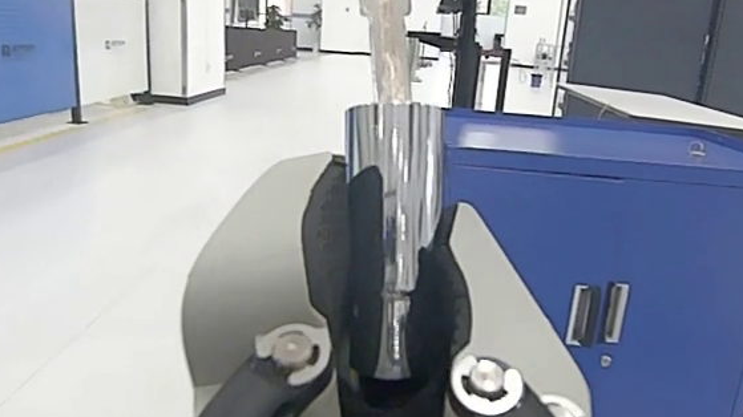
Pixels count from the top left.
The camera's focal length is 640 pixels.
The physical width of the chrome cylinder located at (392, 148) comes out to 1.4 centimetres.
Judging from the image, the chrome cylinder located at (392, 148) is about 4.9 centimetres long.
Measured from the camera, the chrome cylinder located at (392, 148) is 11.6 centimetres away.
